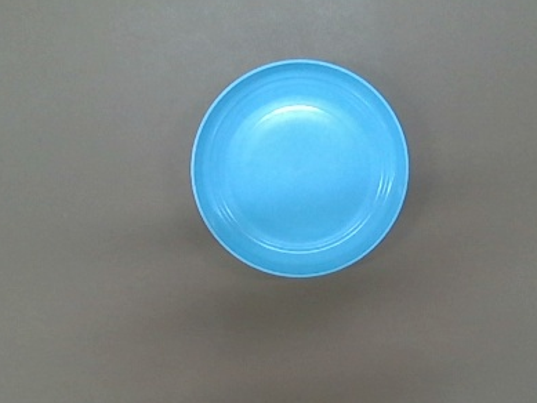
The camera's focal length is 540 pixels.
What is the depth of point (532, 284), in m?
0.54
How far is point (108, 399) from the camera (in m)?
0.58
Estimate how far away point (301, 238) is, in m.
0.52
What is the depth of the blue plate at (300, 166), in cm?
49.2
